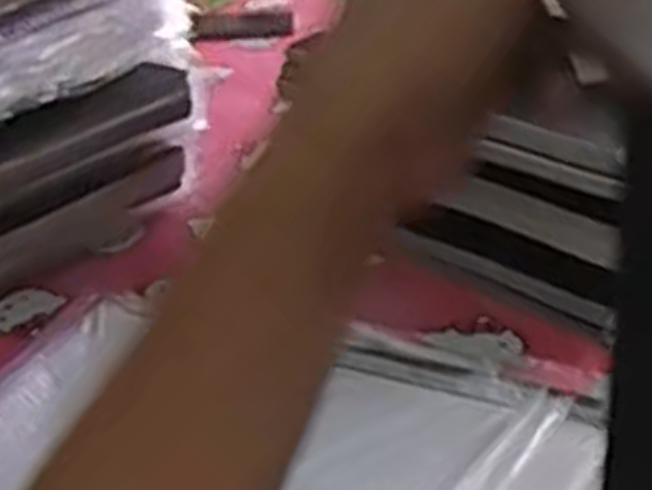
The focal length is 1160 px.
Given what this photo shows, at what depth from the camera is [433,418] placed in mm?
881

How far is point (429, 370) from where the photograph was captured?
944 mm

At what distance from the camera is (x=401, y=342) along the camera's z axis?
0.959m

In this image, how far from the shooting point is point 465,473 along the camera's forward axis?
2.704 ft

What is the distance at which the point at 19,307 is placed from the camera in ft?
3.559

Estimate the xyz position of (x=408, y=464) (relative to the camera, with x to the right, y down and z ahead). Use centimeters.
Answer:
(5.9, 15.7, 83.6)

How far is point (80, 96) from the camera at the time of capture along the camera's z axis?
1.106 meters

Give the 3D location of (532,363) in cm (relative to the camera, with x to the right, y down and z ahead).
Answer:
(17.4, 10.1, 100.6)

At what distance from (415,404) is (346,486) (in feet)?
0.339

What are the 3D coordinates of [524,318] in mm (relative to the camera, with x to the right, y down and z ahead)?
(187, 70, 1127)

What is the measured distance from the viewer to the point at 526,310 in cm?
114.7

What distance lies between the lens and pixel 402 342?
96.3cm

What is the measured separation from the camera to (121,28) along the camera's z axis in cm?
111.5
